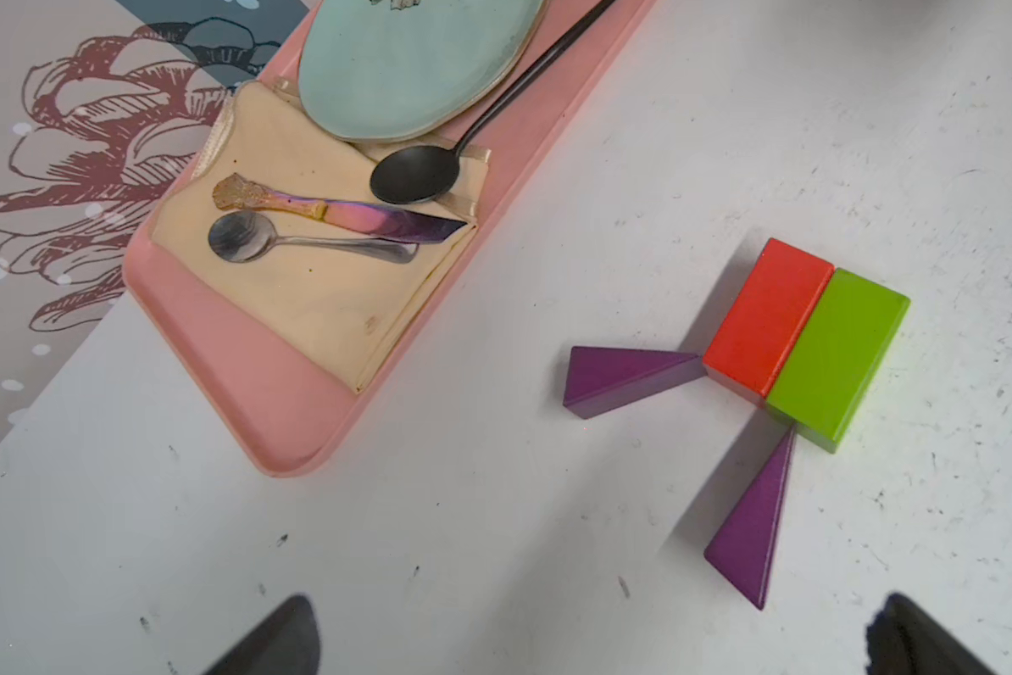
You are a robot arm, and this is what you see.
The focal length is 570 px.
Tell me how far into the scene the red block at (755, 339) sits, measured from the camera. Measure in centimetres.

23.3

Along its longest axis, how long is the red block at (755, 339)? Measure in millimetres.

61

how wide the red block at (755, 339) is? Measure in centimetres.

2.8

